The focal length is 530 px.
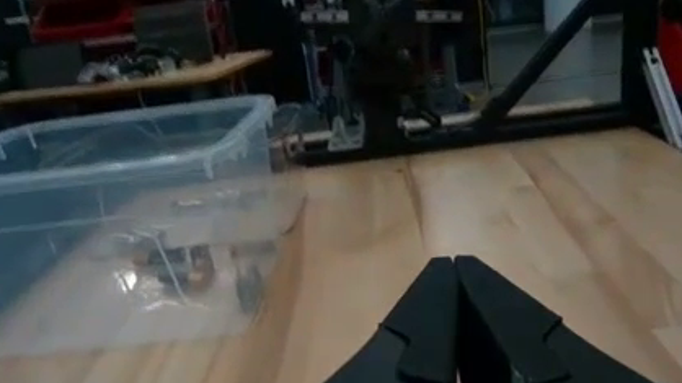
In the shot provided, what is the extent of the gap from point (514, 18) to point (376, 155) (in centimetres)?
387.3

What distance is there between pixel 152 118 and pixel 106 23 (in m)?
3.06

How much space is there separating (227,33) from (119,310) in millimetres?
3148

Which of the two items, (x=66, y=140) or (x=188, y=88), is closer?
(x=66, y=140)

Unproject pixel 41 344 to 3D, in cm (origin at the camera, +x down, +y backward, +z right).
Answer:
(11.9, -43.5, -23.1)

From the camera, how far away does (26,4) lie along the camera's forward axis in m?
3.33

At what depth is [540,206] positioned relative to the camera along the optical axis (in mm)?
536

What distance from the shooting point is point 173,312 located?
41.6 centimetres

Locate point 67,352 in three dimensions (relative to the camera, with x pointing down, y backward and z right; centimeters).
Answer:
(12.6, -43.6, -21.2)

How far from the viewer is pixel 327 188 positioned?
0.69m

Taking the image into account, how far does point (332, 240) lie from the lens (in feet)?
1.79

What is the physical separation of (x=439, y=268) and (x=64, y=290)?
0.39m

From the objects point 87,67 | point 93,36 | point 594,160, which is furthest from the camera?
point 93,36

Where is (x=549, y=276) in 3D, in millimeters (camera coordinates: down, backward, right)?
(70, -417, 171)

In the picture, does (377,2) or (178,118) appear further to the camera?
(377,2)

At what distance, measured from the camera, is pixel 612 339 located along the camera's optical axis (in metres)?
0.34

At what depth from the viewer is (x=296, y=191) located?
0.68 meters

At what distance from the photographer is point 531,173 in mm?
621

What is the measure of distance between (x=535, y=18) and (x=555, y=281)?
4.22 meters

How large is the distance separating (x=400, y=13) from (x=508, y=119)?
31.6cm

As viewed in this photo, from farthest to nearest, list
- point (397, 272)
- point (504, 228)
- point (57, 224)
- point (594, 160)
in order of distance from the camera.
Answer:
point (594, 160), point (504, 228), point (397, 272), point (57, 224)

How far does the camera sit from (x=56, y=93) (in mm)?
2535

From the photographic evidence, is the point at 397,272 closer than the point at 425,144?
Yes
